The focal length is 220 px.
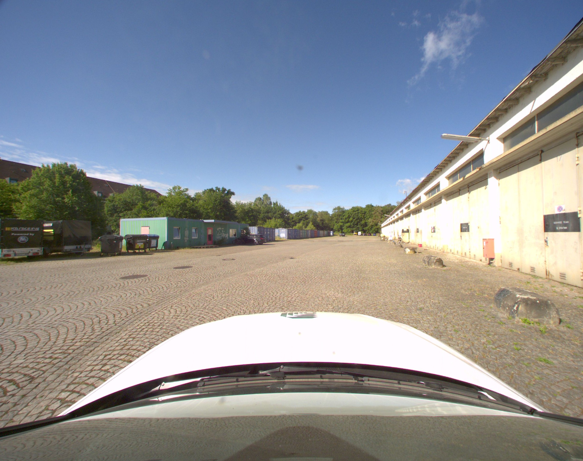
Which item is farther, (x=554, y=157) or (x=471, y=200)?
(x=471, y=200)

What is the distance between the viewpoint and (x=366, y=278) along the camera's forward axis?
22.9ft

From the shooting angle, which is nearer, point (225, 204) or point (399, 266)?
point (399, 266)

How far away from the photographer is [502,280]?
20.2 ft

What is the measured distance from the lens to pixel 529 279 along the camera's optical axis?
20.7 feet

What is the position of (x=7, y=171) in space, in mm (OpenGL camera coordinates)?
(-67808, 13447, -51267)

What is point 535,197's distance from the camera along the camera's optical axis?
21.1 feet

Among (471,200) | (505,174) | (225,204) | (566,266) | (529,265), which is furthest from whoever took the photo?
(225,204)

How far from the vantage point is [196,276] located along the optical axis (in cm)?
810

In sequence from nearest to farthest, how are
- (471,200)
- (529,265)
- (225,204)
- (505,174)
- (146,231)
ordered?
(529,265), (505,174), (471,200), (146,231), (225,204)

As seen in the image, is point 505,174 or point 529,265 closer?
point 529,265

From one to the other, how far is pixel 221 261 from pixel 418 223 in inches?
789

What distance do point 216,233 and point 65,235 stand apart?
14131 millimetres

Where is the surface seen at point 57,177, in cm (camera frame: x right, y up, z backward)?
(-3465, 735, -3176)

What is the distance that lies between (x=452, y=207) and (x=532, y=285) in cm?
858

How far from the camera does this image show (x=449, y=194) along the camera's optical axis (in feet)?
44.6

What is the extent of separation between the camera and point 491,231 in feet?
28.2

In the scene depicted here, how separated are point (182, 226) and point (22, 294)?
1702 cm

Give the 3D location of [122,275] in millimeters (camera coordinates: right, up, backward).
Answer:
(-6600, -1734, -8292)

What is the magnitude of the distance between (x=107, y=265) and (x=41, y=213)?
32.1 metres

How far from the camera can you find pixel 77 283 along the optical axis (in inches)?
277

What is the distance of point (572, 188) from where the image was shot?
17.3 feet

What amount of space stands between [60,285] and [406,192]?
92.4 ft
